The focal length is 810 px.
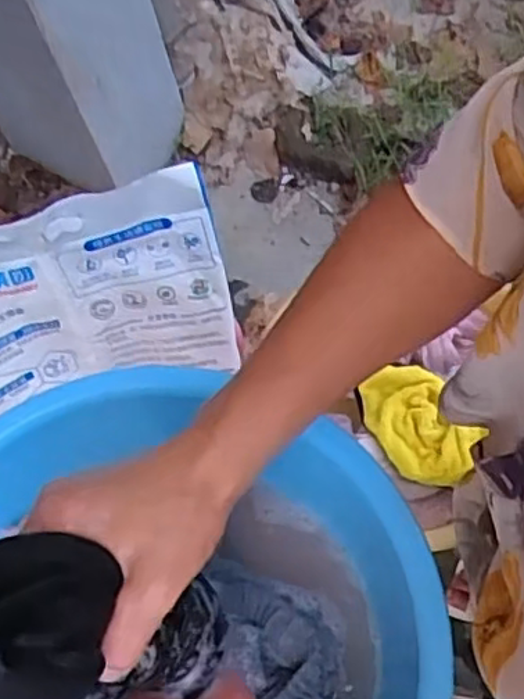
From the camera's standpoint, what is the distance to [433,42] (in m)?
2.178

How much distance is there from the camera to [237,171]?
6.264ft

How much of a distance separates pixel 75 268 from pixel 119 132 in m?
0.871

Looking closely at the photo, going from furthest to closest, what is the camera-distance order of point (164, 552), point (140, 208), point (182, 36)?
point (182, 36) > point (140, 208) > point (164, 552)

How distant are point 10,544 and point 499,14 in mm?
2244

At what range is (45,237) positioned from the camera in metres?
0.825

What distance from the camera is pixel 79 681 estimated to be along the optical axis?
32.7 centimetres

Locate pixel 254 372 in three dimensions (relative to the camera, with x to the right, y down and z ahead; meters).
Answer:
(-0.004, 0.012, 0.419)

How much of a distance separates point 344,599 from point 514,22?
197.7 centimetres

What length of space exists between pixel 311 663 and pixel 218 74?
5.272 ft

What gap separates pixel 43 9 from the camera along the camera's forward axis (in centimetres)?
135.1

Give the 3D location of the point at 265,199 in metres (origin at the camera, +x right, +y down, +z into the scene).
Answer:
(0.009, -0.347, 1.900)

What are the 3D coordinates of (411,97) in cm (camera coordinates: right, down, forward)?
(36.2, -60.7, 198.4)

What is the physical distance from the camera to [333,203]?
1873 millimetres

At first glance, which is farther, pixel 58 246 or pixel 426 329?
pixel 58 246

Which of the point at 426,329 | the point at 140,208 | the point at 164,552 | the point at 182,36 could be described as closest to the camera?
the point at 164,552

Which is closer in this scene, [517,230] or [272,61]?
[517,230]

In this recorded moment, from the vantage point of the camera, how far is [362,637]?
1.836 ft

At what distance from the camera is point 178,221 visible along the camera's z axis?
0.858 meters

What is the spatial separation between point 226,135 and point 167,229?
3.661ft

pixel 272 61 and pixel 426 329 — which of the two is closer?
pixel 426 329

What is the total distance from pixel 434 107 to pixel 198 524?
70.38 inches

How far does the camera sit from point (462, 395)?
441 mm
